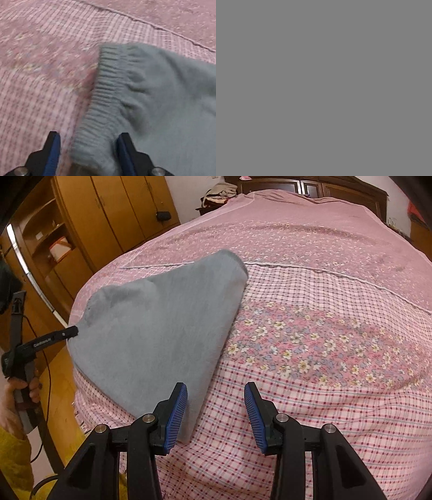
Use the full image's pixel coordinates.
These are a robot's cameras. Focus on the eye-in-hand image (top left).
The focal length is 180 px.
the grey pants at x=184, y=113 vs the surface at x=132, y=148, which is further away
the grey pants at x=184, y=113

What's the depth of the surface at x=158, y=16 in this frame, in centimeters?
31 cm

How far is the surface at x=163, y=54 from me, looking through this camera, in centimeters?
18 cm

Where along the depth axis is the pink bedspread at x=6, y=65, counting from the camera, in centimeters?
18 cm

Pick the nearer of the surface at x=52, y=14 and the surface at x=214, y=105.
the surface at x=214, y=105

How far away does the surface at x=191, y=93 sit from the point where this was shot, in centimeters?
17 cm

